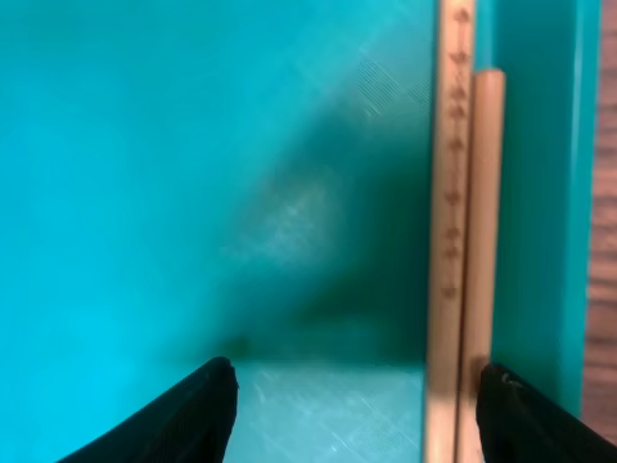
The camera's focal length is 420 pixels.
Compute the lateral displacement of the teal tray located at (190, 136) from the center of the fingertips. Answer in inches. left: 1.6
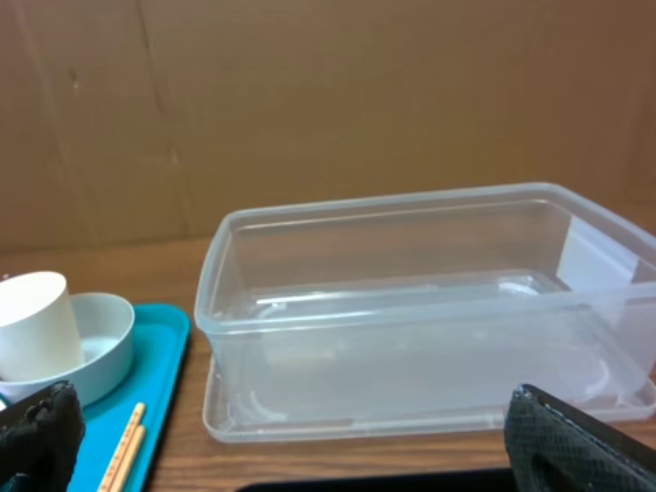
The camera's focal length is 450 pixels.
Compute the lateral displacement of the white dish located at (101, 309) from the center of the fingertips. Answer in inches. left: 7.1
